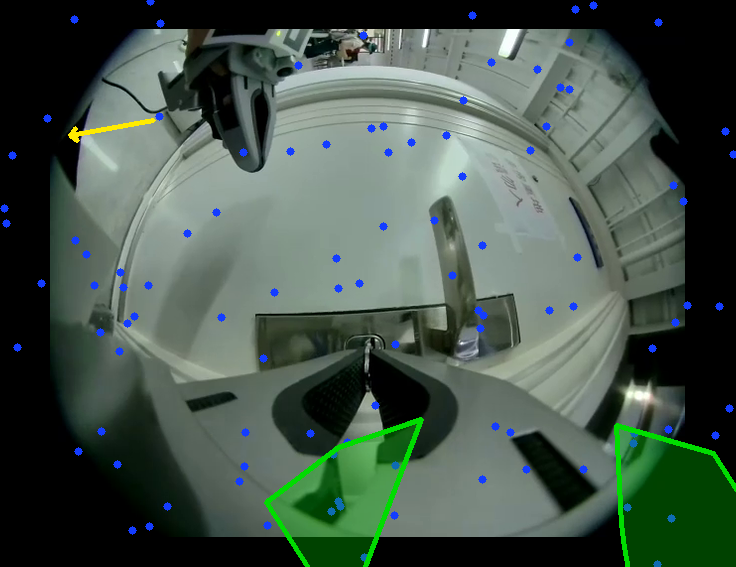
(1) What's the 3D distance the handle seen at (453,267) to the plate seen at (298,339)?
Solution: approximately 16.6 cm
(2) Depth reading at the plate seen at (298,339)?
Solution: approximately 14.8 cm
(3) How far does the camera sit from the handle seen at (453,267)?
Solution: approximately 11.0 cm
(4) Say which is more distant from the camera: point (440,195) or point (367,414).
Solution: point (440,195)
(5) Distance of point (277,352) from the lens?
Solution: approximately 14.4 cm
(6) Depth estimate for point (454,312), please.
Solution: approximately 10.5 cm
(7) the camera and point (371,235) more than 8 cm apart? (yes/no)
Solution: yes
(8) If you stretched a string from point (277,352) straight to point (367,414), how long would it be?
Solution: approximately 11.4 cm
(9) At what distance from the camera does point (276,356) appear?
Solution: approximately 14.3 cm
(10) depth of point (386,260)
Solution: approximately 18.0 cm
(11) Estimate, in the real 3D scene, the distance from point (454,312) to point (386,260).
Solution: approximately 9.9 cm
